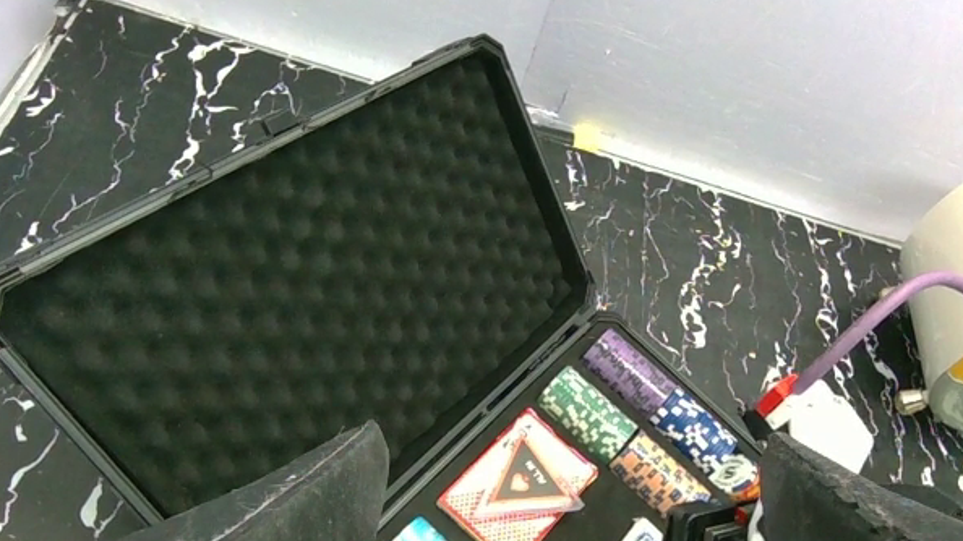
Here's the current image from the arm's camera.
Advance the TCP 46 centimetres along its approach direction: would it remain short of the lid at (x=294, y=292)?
No.
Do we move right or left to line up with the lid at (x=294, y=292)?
To center on the lid at (x=294, y=292), the arm must translate left.
